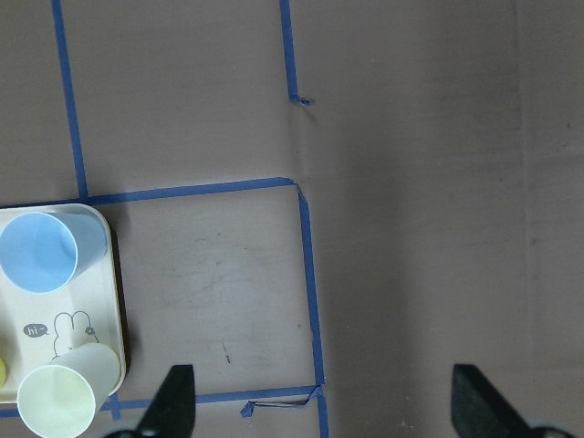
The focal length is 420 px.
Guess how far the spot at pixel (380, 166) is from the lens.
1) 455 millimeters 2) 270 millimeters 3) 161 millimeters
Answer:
1) 455 millimeters
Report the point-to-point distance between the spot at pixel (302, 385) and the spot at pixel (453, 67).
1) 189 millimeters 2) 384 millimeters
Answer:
2) 384 millimeters
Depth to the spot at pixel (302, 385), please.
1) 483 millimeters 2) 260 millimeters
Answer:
1) 483 millimeters
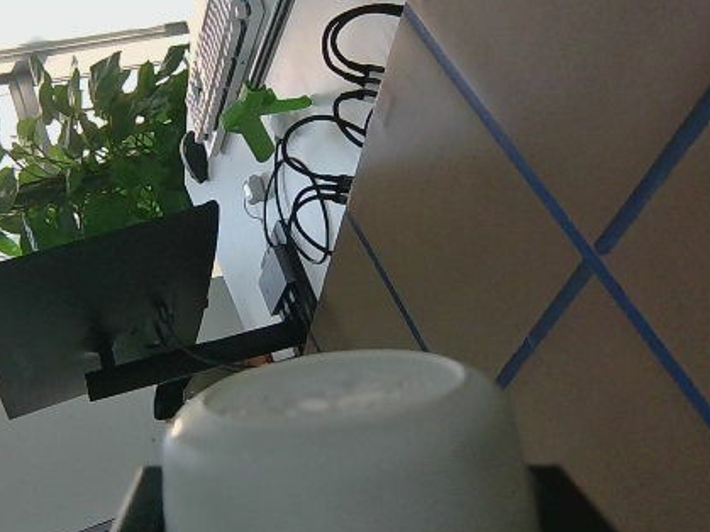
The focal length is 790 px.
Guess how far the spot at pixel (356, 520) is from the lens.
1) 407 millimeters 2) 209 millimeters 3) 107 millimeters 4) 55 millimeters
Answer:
3) 107 millimeters
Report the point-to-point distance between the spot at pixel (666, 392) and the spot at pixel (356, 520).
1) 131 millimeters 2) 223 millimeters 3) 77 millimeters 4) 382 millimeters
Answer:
4) 382 millimeters
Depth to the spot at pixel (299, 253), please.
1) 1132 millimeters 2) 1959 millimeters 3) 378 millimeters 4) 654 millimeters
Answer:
1) 1132 millimeters
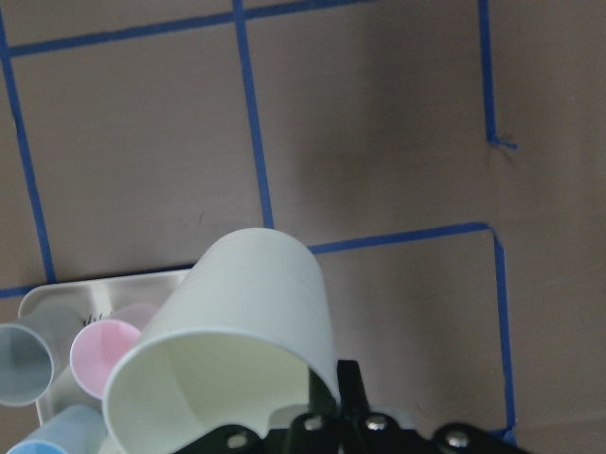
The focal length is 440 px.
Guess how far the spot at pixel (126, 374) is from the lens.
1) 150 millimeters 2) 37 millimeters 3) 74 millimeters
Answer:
1) 150 millimeters
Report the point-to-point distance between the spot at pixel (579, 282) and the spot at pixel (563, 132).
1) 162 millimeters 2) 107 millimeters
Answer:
1) 162 millimeters
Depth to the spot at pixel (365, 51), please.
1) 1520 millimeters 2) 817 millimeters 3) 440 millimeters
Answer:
3) 440 millimeters
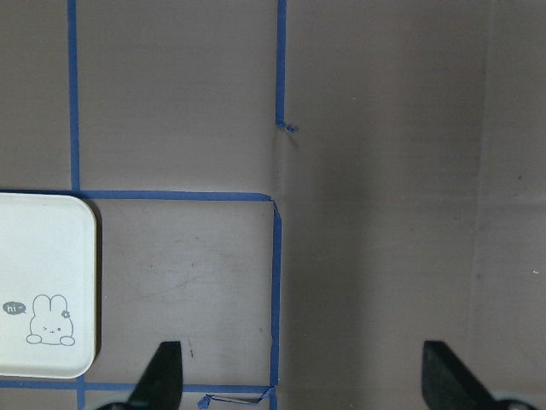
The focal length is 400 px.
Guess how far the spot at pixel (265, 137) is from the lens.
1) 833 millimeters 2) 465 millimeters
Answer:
2) 465 millimeters
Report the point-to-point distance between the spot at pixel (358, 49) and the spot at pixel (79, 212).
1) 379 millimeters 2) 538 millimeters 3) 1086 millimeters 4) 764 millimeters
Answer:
1) 379 millimeters
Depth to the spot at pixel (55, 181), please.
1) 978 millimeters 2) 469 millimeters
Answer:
2) 469 millimeters
